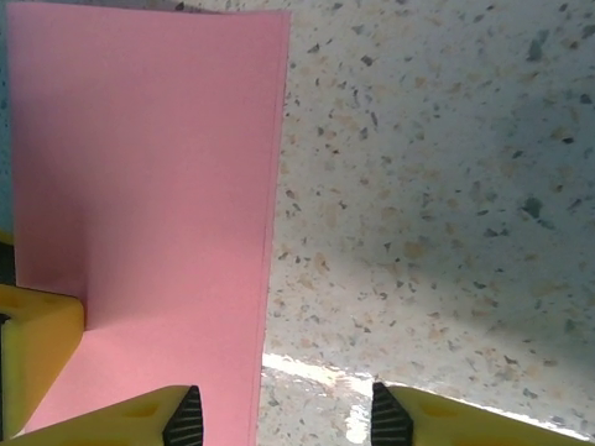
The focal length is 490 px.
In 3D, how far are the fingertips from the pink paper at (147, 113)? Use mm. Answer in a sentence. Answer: The straight-line distance between the gripper tips and the pink paper at (147, 113) is 95 mm.
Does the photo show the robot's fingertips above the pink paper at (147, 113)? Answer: No.
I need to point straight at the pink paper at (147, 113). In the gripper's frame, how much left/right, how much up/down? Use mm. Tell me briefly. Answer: Go 41 mm to the left and 40 mm up.
